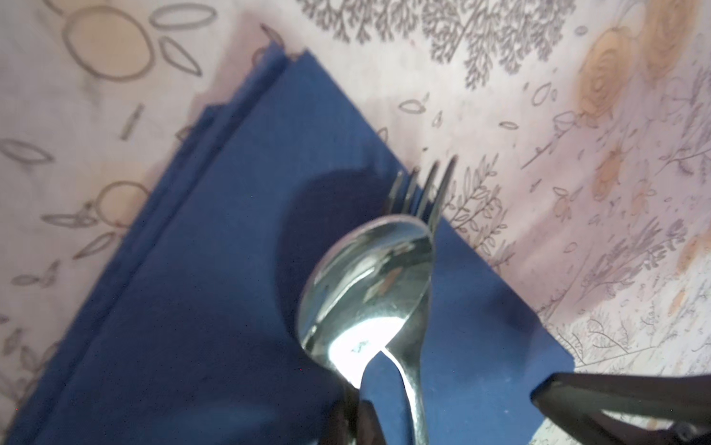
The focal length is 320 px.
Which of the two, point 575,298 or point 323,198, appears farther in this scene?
point 575,298

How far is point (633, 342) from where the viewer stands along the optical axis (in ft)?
0.693

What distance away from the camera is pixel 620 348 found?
7.98 inches

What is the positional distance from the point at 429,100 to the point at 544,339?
119 millimetres

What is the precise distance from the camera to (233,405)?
0.246 ft

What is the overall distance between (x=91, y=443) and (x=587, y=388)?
12.3cm

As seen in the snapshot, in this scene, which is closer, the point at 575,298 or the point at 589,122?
the point at 589,122

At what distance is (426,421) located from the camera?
0.111 m

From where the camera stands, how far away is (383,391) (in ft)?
0.324

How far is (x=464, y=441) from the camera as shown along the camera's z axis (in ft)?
0.434

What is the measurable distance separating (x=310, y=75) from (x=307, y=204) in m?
0.025

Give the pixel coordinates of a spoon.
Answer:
(365,290)

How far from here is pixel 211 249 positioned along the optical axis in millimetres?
64

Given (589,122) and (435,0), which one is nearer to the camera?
(435,0)

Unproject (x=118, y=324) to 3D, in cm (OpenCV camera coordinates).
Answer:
(-4.5, 1.8, 6.0)

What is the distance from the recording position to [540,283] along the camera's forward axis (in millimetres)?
133

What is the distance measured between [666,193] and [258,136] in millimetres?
207

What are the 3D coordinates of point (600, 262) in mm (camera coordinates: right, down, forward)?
(117, 18, 154)
